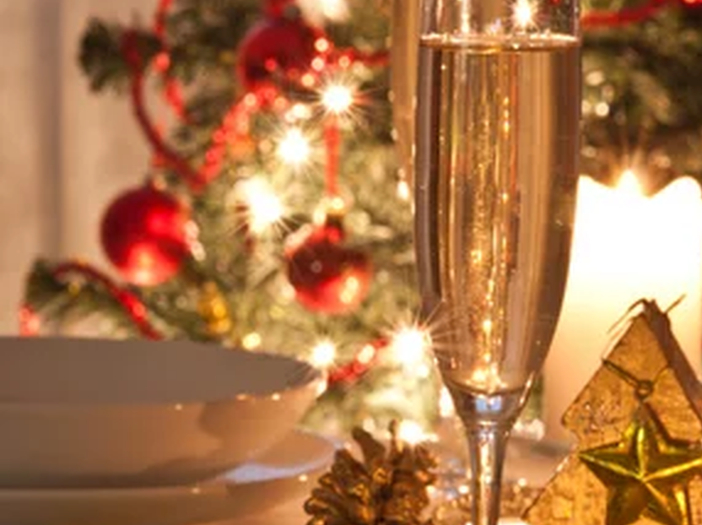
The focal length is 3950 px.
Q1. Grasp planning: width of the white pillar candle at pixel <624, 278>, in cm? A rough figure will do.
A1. 5 cm

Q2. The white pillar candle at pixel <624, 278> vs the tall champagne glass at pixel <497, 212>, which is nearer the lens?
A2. It looks like the tall champagne glass is nearer.

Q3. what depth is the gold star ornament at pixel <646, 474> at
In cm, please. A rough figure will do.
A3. It's about 123 cm away.

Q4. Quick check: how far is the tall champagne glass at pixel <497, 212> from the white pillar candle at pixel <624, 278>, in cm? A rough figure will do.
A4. It comes to 22 cm.

